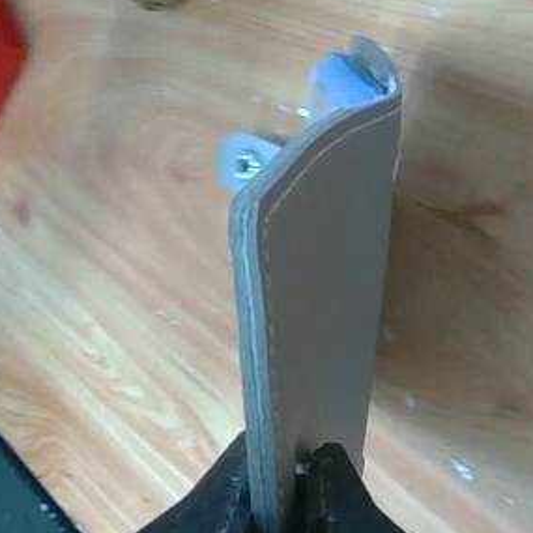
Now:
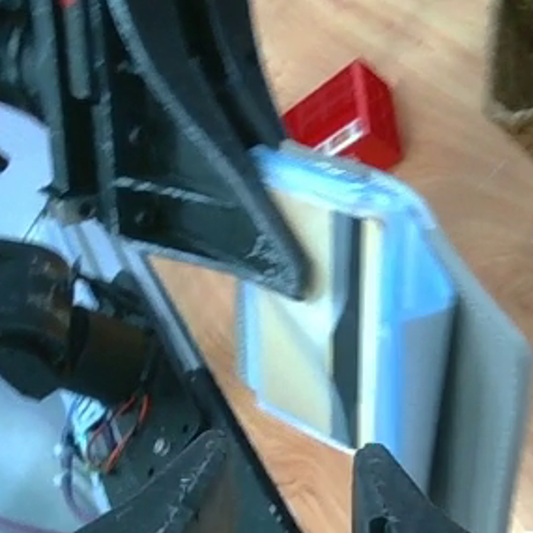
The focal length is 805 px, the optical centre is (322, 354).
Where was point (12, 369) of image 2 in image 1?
out of view
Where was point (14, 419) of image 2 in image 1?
out of view
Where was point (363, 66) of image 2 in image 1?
out of view
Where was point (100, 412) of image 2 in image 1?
out of view
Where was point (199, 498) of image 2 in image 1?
on the gripper
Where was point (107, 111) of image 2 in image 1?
out of view
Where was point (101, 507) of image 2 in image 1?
out of view
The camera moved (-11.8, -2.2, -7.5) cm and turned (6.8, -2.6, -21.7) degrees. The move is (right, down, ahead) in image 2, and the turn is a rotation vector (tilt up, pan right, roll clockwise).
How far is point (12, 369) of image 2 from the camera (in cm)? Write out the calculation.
Same point in image 1: out of view, so can't triangulate
Estimated depth: about 50.3 cm
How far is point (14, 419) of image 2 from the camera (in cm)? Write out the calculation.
Same point in image 1: out of view, so can't triangulate
Estimated depth: about 72.5 cm
